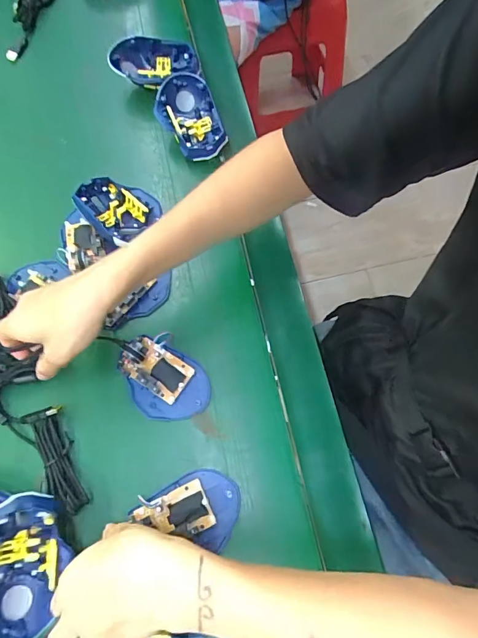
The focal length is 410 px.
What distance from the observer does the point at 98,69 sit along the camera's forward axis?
0.544m

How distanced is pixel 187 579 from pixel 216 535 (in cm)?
12.5

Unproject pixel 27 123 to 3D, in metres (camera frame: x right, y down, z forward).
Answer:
(-0.287, -0.266, 0.552)

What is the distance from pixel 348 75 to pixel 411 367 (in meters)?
1.747

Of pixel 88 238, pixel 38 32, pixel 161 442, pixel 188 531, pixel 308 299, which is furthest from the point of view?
pixel 308 299

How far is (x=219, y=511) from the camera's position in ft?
1.286

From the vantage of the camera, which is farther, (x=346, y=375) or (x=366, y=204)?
(x=346, y=375)

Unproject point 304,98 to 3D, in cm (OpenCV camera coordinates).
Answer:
(24.6, -82.9, 152.3)

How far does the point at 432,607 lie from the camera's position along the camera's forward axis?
0.253 metres

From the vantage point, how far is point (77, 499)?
393 millimetres

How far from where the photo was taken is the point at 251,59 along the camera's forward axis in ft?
3.435

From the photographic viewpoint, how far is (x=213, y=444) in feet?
1.363

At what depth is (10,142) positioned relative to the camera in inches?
21.65

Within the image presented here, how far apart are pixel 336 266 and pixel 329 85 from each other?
21.28 inches

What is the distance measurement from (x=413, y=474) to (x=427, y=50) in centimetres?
37.6

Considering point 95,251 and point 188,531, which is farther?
point 95,251

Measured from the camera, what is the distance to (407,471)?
0.426 meters

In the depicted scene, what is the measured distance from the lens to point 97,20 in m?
0.632

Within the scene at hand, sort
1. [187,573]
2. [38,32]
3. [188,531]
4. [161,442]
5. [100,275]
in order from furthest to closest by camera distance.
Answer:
1. [38,32]
2. [161,442]
3. [188,531]
4. [100,275]
5. [187,573]

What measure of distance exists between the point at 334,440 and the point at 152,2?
0.693 meters

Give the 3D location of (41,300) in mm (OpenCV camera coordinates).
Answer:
(-172, -16, 354)

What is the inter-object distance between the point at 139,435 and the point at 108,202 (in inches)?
11.06

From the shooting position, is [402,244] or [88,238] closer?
[88,238]
